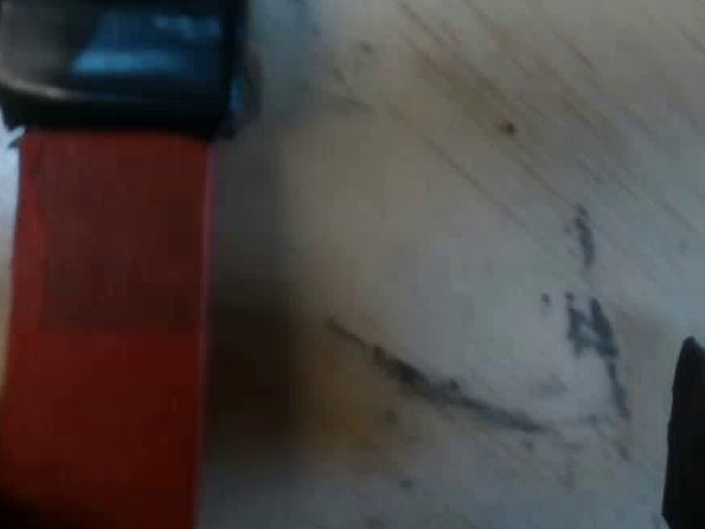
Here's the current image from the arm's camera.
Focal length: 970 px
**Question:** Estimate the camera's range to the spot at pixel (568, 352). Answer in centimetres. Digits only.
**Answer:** 14.0

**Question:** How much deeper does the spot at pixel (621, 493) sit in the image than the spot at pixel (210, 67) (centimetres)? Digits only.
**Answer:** 3.8

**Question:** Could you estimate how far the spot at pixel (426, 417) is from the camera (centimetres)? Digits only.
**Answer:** 13.5

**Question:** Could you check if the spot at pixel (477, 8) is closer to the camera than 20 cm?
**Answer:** yep

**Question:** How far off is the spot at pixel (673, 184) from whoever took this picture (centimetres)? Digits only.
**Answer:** 14.1

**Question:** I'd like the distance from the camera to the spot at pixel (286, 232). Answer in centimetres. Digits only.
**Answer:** 12.9

